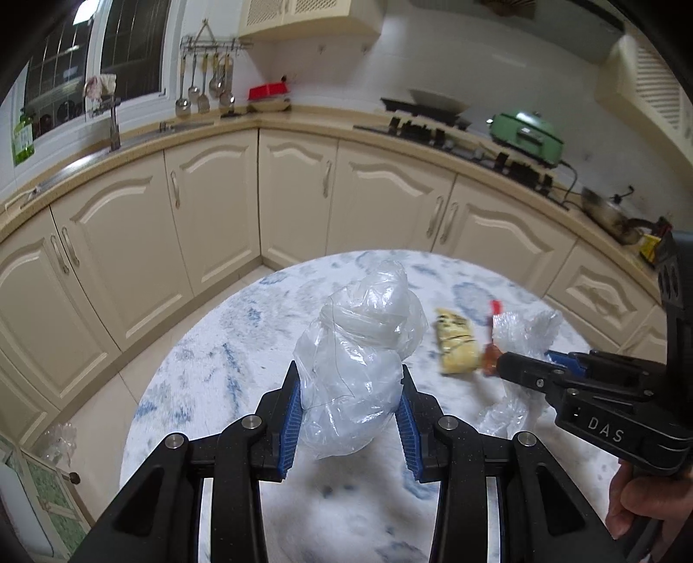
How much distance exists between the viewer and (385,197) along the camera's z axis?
79.2 centimetres

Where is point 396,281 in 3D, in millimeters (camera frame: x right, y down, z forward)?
(20, -6, 114)

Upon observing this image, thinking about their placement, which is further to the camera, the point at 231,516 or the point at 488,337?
the point at 488,337

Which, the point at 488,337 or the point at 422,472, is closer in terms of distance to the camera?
the point at 422,472

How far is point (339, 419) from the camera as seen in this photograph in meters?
0.099

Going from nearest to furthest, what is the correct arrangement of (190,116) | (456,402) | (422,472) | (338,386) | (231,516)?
(231,516), (422,472), (338,386), (456,402), (190,116)

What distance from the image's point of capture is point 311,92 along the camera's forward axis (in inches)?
50.85

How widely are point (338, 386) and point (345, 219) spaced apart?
898 mm

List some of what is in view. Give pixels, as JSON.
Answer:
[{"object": "rail", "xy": [212, 43]}, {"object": "dark window", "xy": [130, 43]}, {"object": "beige countertop", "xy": [303, 124]}, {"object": "floor", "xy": [100, 403]}, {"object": "sink faucet", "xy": [115, 126]}]

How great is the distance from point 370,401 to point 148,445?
18.8 cm

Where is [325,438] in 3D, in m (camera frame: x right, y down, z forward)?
(-0.009, 0.058, 0.100)

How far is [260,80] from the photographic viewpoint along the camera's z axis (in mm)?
1024

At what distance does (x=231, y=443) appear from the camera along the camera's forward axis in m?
0.063

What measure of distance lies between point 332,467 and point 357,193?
2.703ft

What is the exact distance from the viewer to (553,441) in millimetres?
191

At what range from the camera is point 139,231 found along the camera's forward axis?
584 mm

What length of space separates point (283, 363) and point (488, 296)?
0.938 feet

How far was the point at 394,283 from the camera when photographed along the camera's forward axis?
0.114 metres
